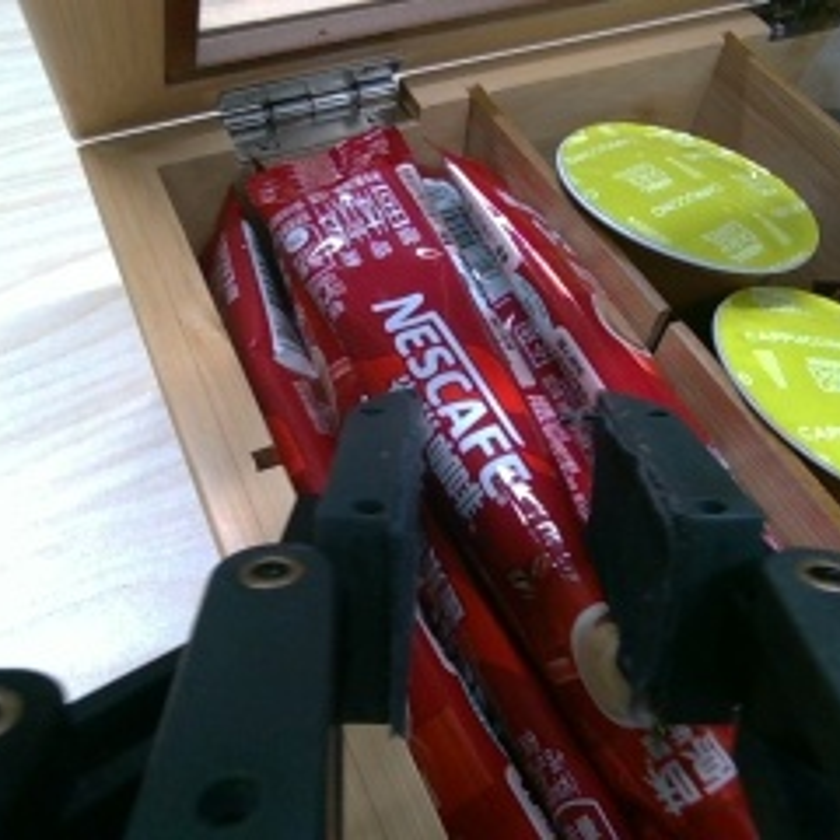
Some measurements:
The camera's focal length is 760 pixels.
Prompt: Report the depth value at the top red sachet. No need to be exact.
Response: 11 cm.

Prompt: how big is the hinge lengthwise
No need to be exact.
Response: 4 cm.

